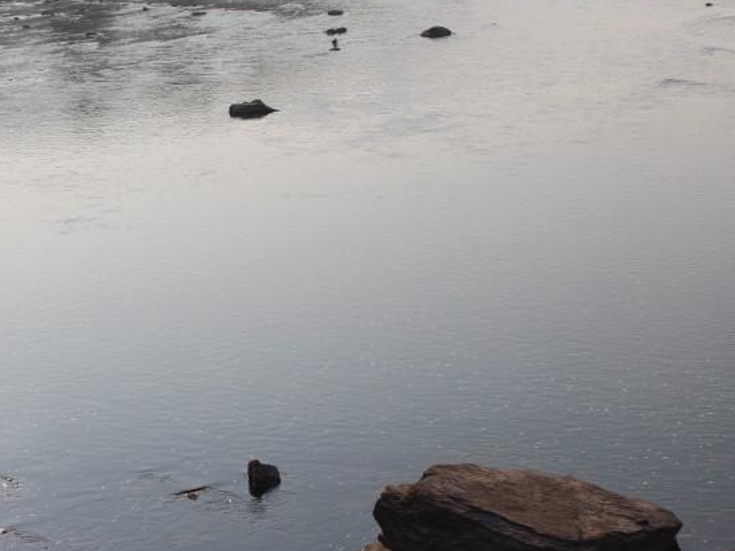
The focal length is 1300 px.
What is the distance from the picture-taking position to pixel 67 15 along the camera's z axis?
221 ft

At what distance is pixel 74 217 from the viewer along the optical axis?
101 feet

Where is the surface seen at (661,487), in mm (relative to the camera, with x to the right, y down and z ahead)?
(3804, 2732, 16972)

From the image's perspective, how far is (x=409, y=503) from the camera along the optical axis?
1530cm

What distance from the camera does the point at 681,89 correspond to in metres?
41.3

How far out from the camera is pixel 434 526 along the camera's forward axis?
15079mm

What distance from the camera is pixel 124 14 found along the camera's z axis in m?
67.2

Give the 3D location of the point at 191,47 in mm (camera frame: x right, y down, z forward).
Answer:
(-7449, -9635, 54446)

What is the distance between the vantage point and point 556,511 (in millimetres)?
15136

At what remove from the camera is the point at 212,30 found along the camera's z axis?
59.2 m

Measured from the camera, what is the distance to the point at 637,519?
1517 cm
